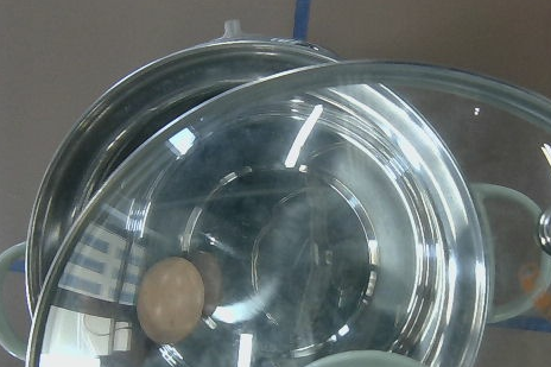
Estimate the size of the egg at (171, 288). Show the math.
Physical size ≈ 3.9 cm
Edges: (171, 257), (171, 342)
Size in pixels = 342 − 257 = 85 px
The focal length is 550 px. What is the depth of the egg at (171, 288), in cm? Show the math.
Distance = focal length × physical size ÷ size in pixels = 550 × 3.9 ÷ 85 = 25.2 cm
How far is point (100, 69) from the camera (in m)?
0.409
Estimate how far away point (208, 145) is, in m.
0.233
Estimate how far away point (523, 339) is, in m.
0.405
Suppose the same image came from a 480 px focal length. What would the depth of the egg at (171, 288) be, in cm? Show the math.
Distance = focal length × physical size ÷ size in pixels = 480 × 3.9 ÷ 85 = 22.0 cm
